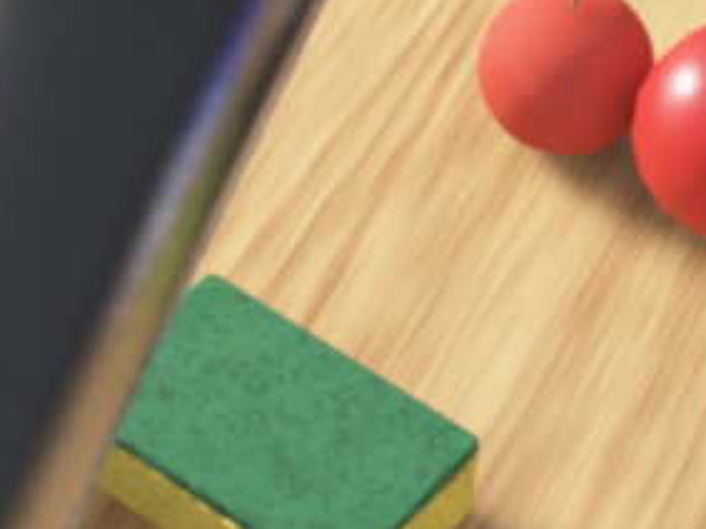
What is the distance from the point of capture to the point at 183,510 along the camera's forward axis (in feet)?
2.541

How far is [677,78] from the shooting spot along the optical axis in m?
0.846

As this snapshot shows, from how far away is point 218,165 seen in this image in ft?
1.413

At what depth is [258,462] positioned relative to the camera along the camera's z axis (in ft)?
2.521

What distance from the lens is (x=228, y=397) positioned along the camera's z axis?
785mm

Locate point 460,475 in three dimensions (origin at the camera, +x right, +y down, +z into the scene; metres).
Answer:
(0.032, 0.062, 0.778)

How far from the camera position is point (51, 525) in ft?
1.677

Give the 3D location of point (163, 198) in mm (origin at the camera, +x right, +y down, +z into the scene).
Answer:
(-31, -11, 429)

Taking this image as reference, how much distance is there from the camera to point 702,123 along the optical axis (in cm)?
83.5

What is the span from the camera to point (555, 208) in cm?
88.9

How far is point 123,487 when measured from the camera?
0.791m
